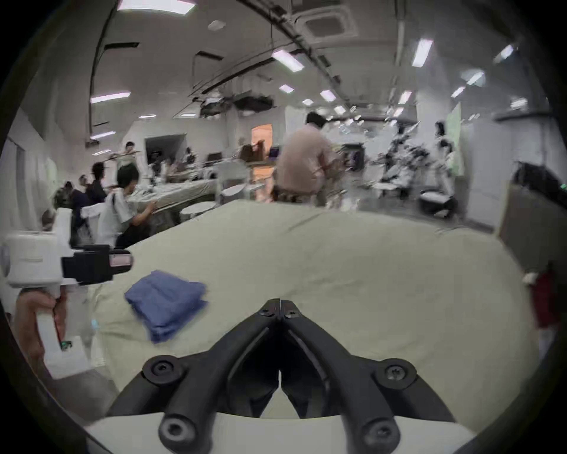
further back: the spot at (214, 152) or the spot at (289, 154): The spot at (214, 152).
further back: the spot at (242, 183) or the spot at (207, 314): The spot at (242, 183).
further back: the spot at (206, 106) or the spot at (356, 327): The spot at (206, 106).
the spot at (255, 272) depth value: 0.48 metres.
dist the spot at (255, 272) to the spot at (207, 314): 0.19 metres.
